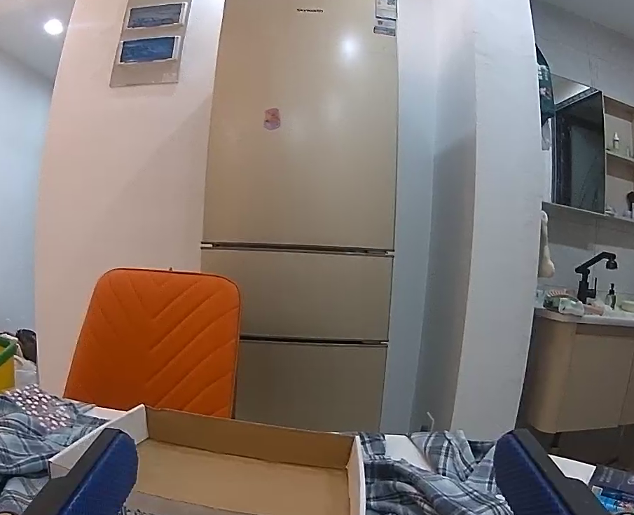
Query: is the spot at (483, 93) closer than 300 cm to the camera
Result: Yes
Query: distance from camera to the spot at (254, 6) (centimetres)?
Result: 113
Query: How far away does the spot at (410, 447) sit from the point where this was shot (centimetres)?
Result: 48
